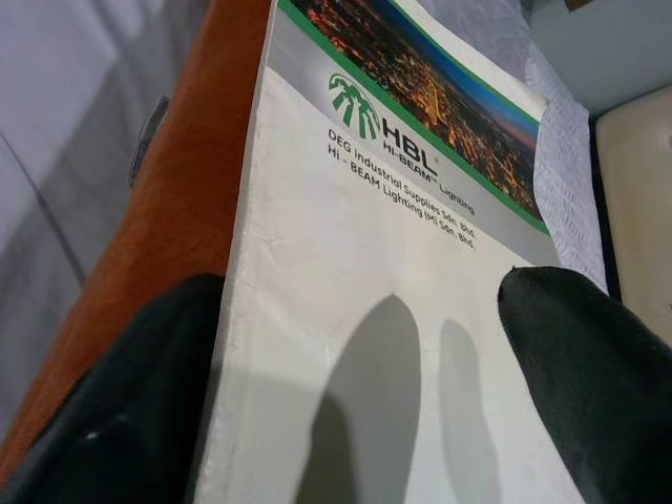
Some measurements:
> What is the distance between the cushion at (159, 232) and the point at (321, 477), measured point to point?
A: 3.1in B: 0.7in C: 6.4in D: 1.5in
A
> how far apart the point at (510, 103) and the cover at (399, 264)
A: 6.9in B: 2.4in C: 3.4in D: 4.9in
A
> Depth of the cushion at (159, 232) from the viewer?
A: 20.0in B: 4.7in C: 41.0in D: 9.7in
B
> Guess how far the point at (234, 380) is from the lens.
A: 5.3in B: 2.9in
B
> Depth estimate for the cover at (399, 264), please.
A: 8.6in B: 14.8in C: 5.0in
C
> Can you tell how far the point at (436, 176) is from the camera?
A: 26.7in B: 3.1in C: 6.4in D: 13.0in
C
